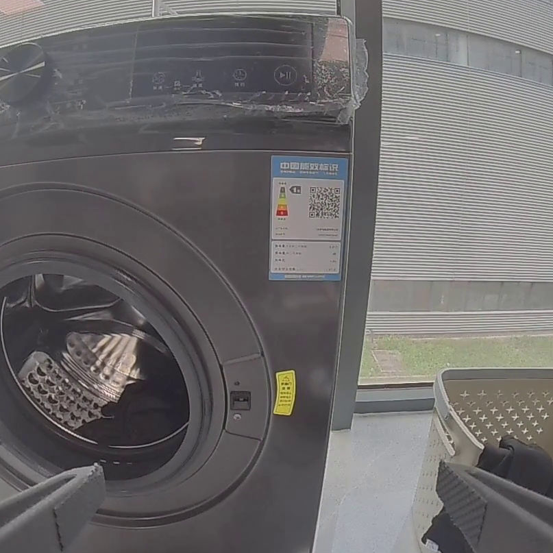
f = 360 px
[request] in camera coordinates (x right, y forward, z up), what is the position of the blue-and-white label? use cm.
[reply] (4.0, 30.4, 7.7)
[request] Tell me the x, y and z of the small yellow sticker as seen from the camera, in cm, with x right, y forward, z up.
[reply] (2.4, 36.8, -12.4)
